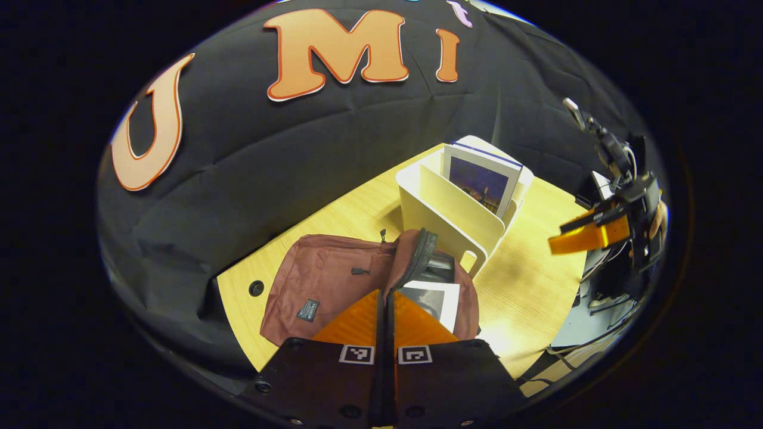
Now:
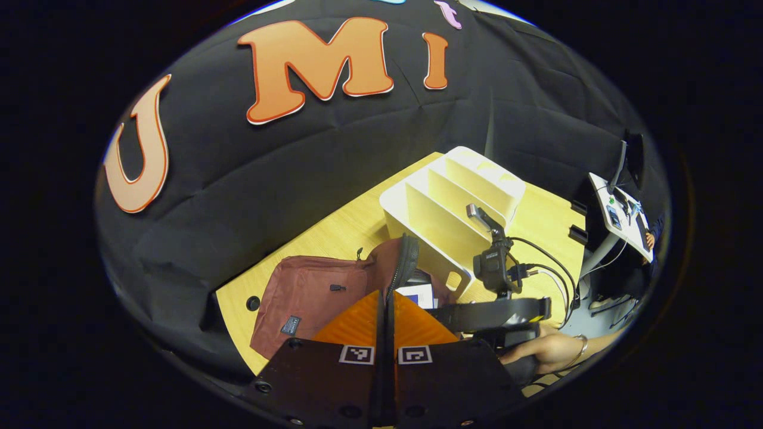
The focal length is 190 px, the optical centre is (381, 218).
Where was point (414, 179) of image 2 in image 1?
[428, 161]
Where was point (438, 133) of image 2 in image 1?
[447, 124]
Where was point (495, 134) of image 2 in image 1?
[501, 129]
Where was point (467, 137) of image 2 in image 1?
[475, 130]
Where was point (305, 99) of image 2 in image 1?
[325, 80]
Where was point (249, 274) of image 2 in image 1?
[253, 258]
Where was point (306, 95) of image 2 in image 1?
[326, 77]
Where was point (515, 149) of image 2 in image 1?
[520, 144]
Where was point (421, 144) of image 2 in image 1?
[431, 133]
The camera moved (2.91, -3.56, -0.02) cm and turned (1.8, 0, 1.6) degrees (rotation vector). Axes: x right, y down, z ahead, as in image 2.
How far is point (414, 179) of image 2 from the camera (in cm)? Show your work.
Match in image 1: (428, 161)
Lens distortion: too large to triangulate
Estimated depth ≈ 41.5 cm
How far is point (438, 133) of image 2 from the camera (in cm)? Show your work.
Match in image 1: (447, 124)
Lens distortion: too large to triangulate
Estimated depth ≈ 70.5 cm
